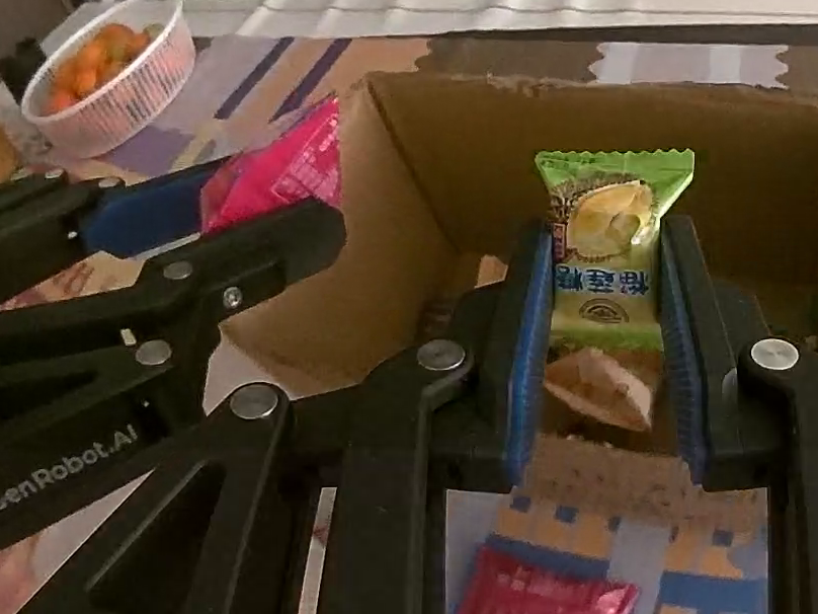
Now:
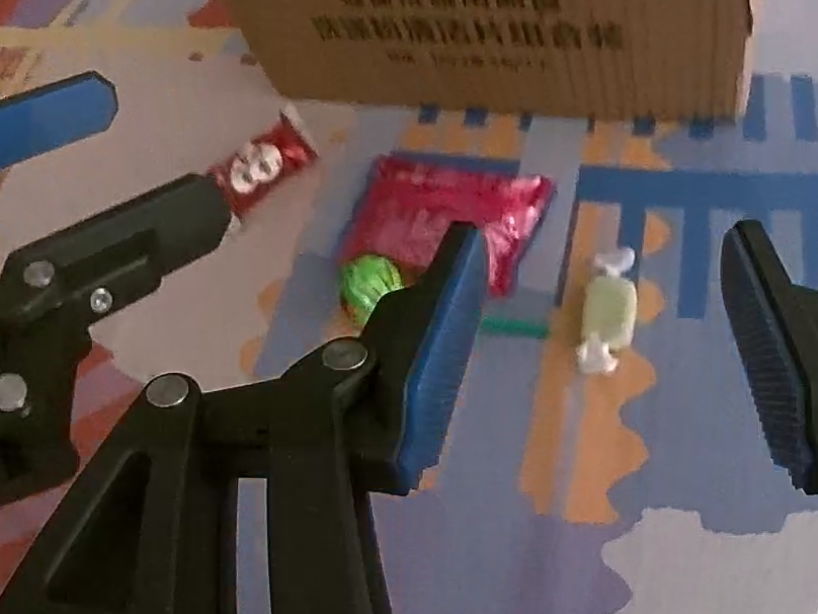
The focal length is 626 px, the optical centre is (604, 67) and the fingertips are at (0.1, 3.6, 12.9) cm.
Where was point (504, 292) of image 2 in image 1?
out of view
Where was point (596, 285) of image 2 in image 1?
out of view
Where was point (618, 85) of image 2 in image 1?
[700, 492]
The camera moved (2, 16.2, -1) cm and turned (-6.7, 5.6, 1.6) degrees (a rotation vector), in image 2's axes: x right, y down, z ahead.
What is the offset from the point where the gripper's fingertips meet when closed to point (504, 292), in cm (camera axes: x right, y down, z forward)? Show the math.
In image 1: out of view, so can't triangulate
Estimated depth: about 20.9 cm
Right of the camera: about -3.5 cm
Down from the camera: about 7.9 cm
Offset = (right, down, depth) - fingertips = (-3.5, 7.9, 20.9) - (0.1, 3.6, 12.9) = (-3.6, 4.3, 8.0) cm
Between the fingers? no
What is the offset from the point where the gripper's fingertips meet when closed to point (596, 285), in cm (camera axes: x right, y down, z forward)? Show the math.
In image 1: out of view, so can't triangulate
Estimated depth: about 20.5 cm
Right of the camera: about -0.3 cm
Down from the camera: about 7.4 cm
Offset = (right, down, depth) - fingertips = (-0.3, 7.4, 20.5) - (0.1, 3.6, 12.9) = (-0.4, 3.8, 7.6) cm
Between the fingers? no
